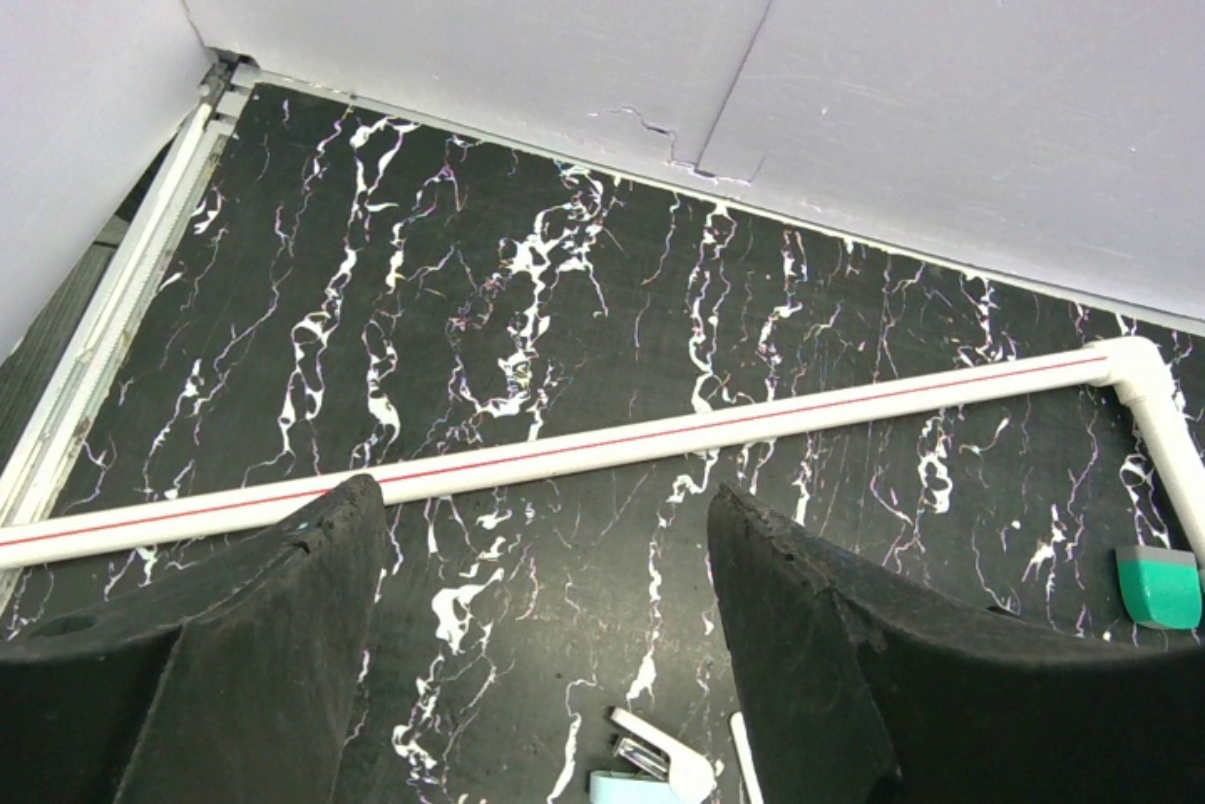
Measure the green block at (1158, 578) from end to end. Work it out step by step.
Actual span ≈ 5.3 cm
Opposite edges: (1158, 548), (1158, 628)
Apparent span = 628 − 548 = 80 px
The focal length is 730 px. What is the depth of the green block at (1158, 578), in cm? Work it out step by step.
Depth = focal length × actual span ÷ apparent span = 730 × 5.3 ÷ 80 = 48.4 cm
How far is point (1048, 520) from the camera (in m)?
0.51
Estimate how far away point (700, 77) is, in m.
0.49
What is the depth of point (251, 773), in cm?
8.6
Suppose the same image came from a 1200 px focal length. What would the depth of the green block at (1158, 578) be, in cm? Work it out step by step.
Depth = focal length × actual span ÷ apparent span = 1200 × 5.3 ÷ 80 = 79.5 cm
